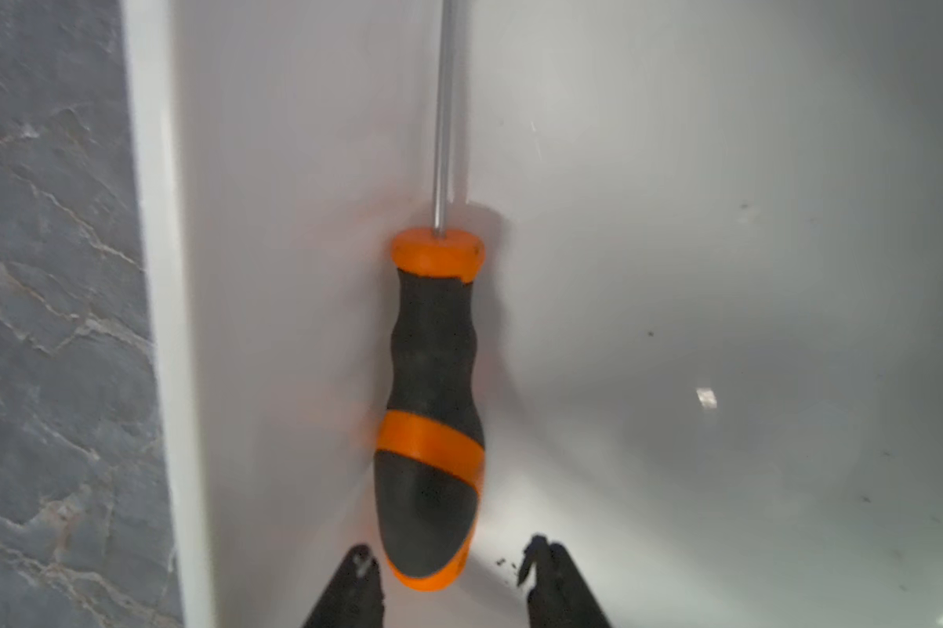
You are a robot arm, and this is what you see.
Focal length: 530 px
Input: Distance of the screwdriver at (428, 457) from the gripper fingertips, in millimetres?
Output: 28 mm
